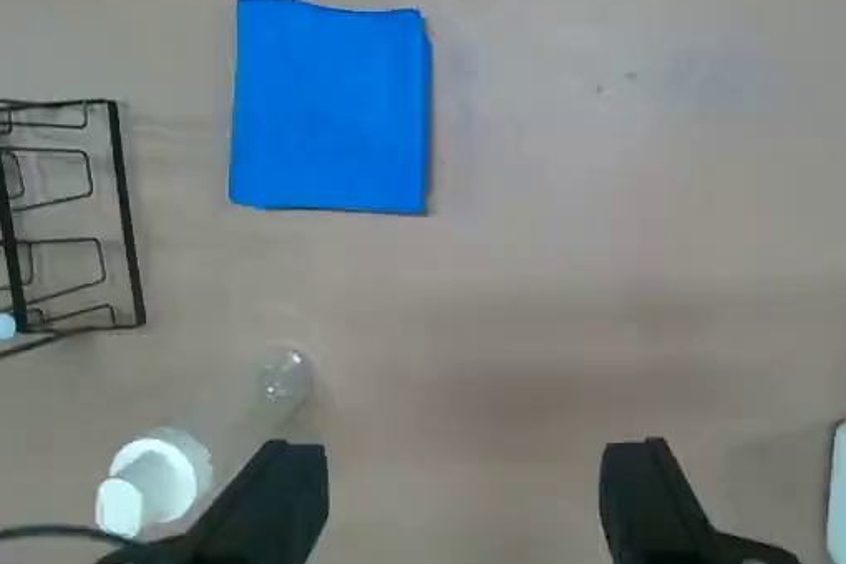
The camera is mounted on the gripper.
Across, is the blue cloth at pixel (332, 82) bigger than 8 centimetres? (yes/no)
yes
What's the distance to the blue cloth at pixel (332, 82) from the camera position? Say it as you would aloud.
fifty-eight centimetres
